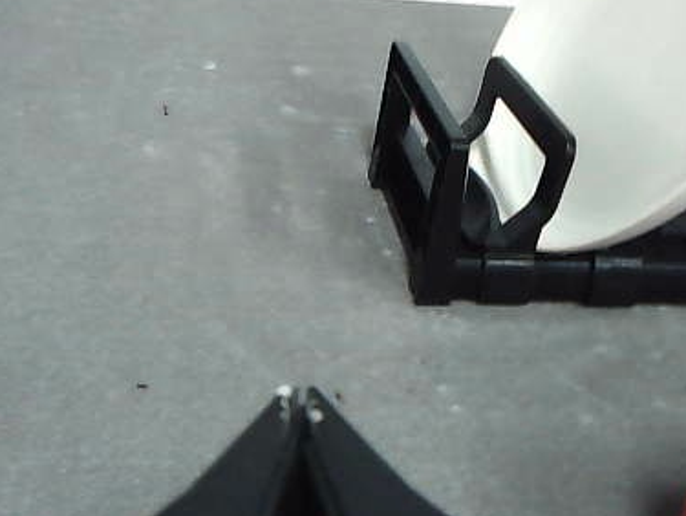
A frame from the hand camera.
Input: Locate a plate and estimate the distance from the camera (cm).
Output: (x=681, y=30), 38.5 cm
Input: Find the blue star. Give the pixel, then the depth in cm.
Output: No blue star in view
